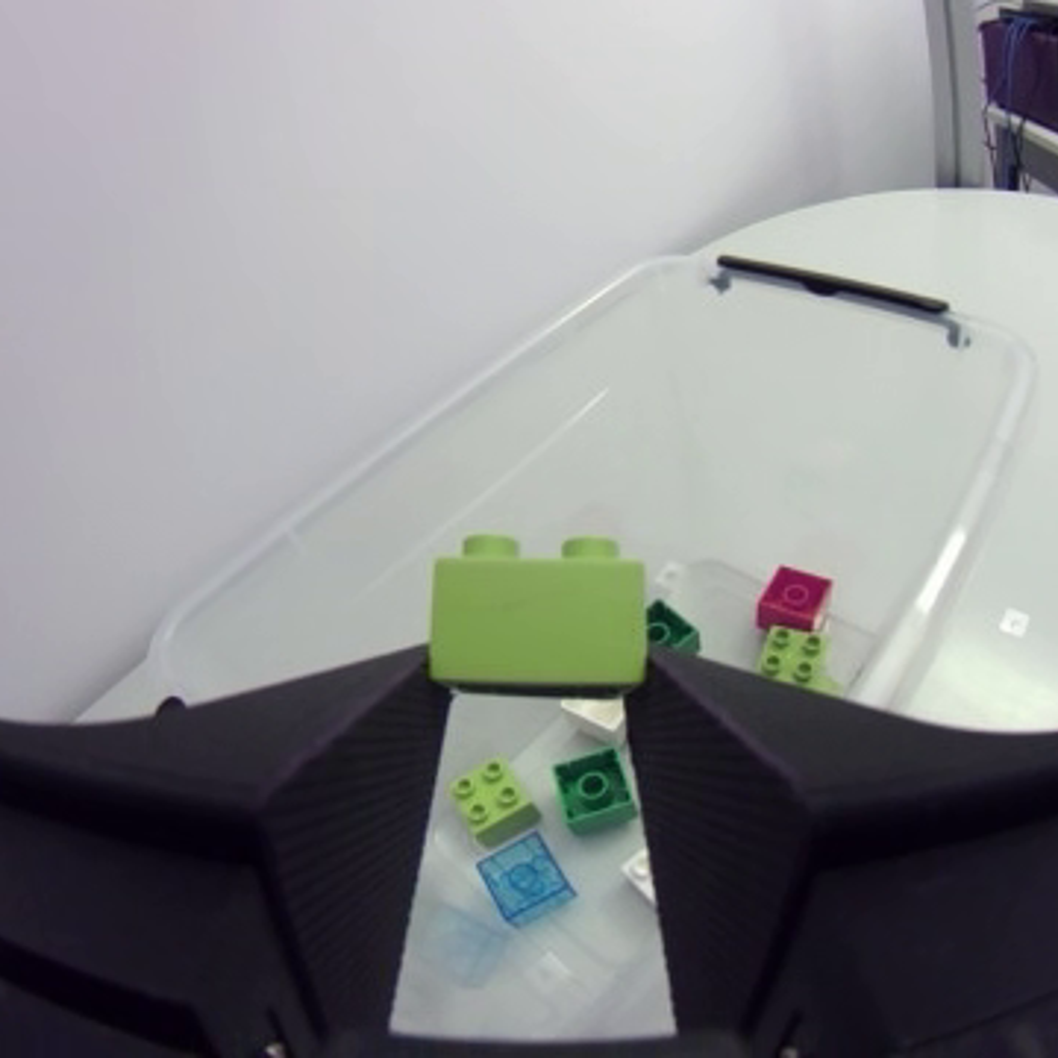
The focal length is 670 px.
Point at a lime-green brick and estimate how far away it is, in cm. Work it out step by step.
Location: (539, 615)
Edge pixels: (431, 614), (645, 620)
Size in pixels = √((645 - 431)² + (620 - 614)²) = 214 px
Physical size ≈ 3.0 cm
Depth = focal length · physical size / size in pixels = 670 · 3.0 / 214 = 9.4 cm
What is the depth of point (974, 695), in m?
0.268
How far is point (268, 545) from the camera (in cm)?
21.6
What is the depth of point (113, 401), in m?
0.392
